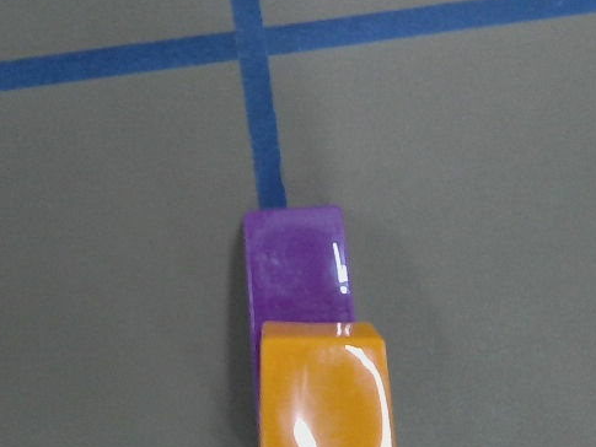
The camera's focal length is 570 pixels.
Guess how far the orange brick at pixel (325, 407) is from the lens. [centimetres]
14.2 cm
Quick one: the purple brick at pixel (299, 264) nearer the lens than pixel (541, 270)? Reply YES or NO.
YES
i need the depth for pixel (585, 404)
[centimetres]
21.0 cm
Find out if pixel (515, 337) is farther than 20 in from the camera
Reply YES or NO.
NO
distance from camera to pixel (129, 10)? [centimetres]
19.1 cm
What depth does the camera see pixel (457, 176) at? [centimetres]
20.2 cm
